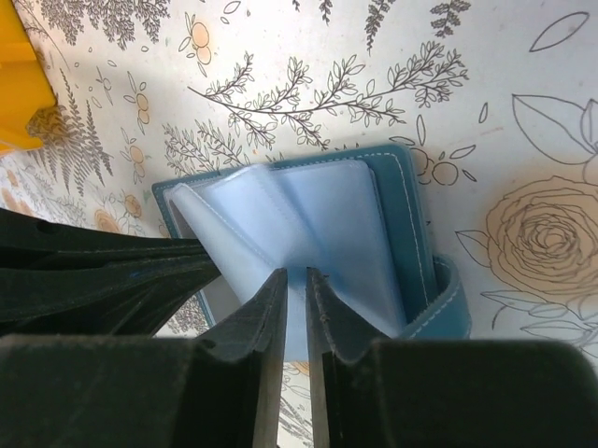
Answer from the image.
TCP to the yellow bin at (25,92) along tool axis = 13.5 cm.
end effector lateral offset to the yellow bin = Left 17.5 cm.
